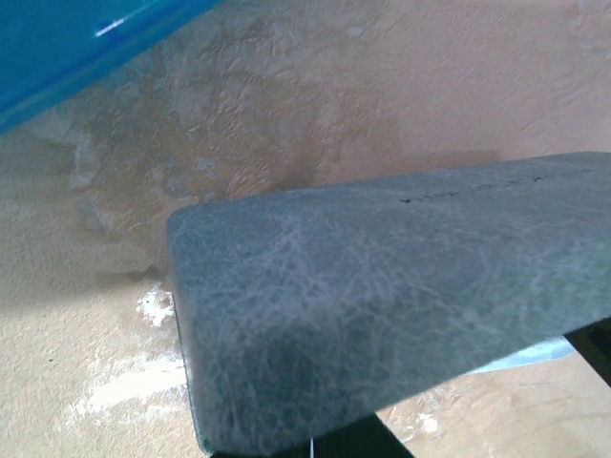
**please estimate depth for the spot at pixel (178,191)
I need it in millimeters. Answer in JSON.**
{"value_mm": 112}

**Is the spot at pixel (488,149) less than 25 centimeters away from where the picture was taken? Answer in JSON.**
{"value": true}

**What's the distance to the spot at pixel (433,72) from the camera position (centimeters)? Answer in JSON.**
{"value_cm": 13.6}

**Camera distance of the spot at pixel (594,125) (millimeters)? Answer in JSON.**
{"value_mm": 174}

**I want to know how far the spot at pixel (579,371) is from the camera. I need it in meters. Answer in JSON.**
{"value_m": 0.214}

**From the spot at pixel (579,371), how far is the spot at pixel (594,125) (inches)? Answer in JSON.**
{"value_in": 5.5}

